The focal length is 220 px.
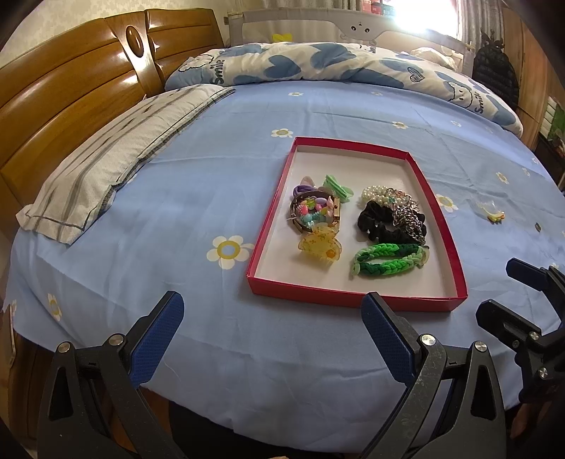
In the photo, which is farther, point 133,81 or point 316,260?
point 133,81

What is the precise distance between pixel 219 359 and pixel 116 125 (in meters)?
0.716

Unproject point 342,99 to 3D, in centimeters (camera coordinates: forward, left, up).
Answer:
(56.8, -22.1, 42.0)

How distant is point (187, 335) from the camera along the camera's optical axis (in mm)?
171

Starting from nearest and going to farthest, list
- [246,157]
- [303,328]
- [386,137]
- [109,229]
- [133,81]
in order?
1. [303,328]
2. [109,229]
3. [246,157]
4. [386,137]
5. [133,81]

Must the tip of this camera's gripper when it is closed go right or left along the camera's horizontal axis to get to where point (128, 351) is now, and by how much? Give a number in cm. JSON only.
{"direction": "left", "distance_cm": 5.3}

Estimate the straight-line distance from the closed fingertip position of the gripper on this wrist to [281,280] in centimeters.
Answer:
7.4

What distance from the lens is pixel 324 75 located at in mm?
715

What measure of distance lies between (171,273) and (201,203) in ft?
0.376

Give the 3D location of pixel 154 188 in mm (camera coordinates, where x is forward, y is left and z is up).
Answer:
(334, 204, 78)

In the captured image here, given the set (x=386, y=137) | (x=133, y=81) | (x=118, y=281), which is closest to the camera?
(x=118, y=281)

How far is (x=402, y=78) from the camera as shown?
622 mm

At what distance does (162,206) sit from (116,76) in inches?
31.53

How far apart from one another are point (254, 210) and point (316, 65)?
80.7cm

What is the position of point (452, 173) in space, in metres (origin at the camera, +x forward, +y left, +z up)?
(0.313, -0.358, 0.118)

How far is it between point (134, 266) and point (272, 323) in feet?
0.580

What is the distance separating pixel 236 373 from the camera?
14.9cm

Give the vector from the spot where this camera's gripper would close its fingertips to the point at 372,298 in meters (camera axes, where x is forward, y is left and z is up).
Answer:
(-0.032, -0.051, 0.002)

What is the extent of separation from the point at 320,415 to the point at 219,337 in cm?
10.8

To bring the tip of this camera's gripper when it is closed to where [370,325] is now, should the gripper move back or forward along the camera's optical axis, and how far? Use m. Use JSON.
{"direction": "back", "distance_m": 0.034}

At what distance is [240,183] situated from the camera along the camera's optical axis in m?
0.317

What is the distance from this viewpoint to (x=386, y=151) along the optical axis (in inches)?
13.01

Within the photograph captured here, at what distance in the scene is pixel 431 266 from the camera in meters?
0.194

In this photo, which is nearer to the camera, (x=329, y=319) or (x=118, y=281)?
(x=329, y=319)

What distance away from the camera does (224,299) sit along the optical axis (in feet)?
0.632

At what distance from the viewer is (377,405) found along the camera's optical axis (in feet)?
0.382

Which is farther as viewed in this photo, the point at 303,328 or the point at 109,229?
the point at 109,229
